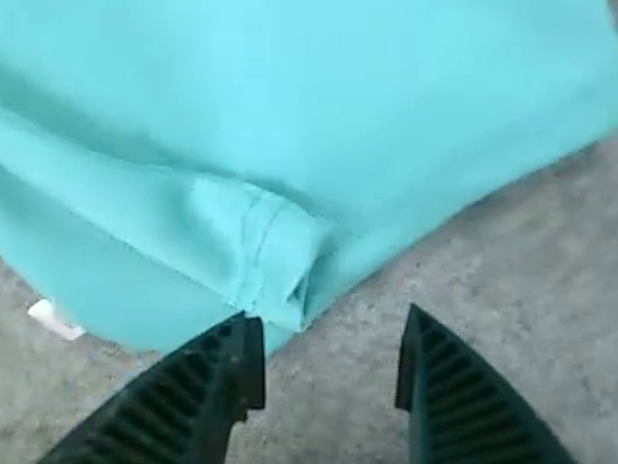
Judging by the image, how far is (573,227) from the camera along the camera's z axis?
20.1 centimetres

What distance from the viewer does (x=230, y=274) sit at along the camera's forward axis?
7.33 inches

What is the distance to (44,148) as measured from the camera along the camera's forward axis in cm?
17.6

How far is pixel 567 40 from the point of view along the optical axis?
181mm

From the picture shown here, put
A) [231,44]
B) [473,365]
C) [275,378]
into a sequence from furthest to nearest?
[275,378] > [231,44] > [473,365]

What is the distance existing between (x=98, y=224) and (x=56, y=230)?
16mm

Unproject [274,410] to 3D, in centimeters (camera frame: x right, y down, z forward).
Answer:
(-1.1, 5.6, 21.6)

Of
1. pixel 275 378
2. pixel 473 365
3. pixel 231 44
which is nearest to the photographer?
pixel 473 365

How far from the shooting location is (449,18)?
0.179 meters

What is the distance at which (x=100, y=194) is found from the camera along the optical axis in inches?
6.99

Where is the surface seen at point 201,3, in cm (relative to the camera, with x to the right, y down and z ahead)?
(-2.7, -5.7, 17.4)

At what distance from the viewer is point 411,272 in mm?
203

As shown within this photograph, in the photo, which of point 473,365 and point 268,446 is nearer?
point 473,365

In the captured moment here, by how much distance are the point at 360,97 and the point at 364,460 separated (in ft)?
0.391

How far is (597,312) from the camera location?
0.212 meters

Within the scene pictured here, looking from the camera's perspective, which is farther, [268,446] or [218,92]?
[268,446]

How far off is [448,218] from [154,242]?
0.082 metres

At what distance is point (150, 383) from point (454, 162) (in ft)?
0.376

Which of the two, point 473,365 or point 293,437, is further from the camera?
point 293,437

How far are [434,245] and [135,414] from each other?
0.120 m

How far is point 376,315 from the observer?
0.680 ft

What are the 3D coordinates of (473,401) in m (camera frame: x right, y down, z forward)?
(0.025, 0.026, 0.103)
